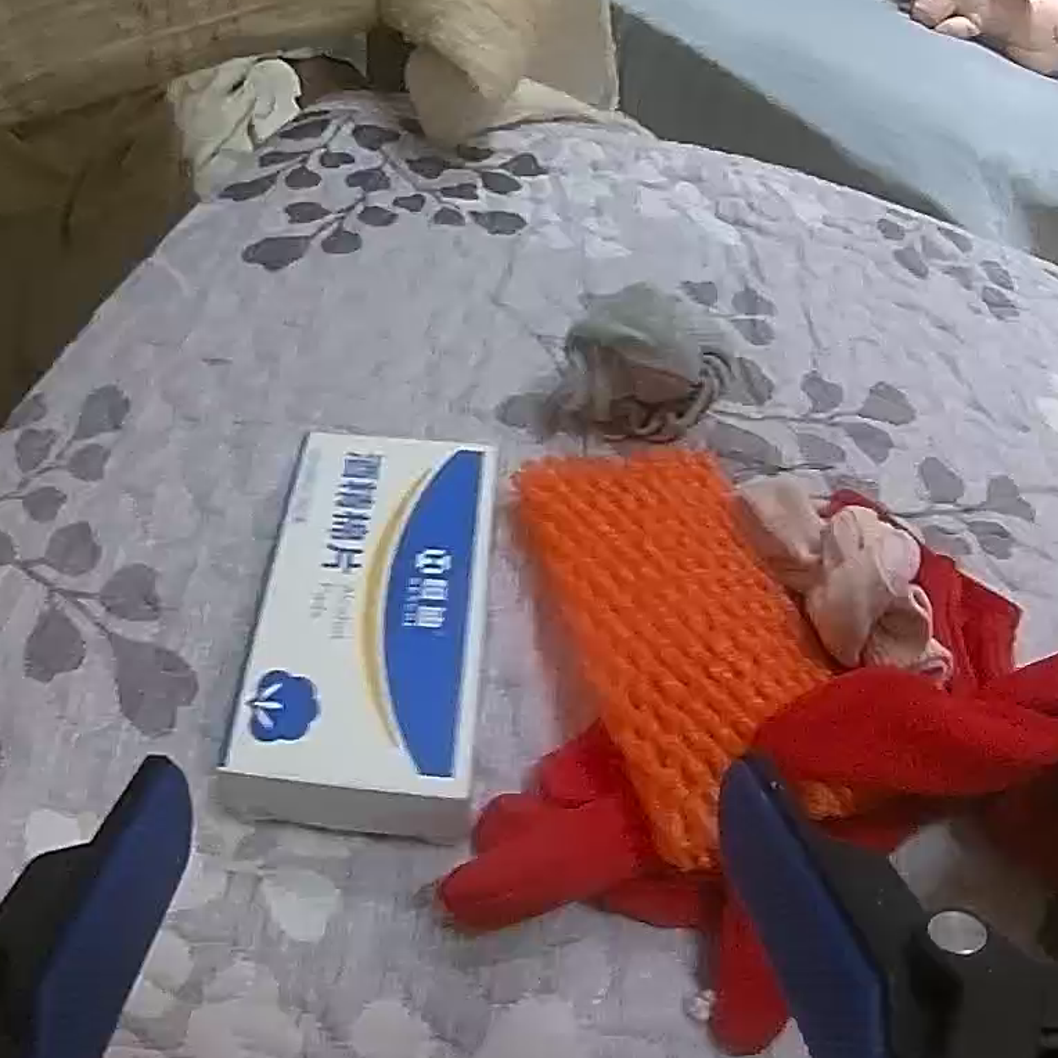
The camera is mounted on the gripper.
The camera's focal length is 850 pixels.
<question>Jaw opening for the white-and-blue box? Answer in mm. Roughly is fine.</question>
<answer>I'd estimate 54 millimeters.</answer>
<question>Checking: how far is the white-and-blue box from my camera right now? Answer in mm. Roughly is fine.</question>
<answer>I'd estimate 188 millimeters.</answer>
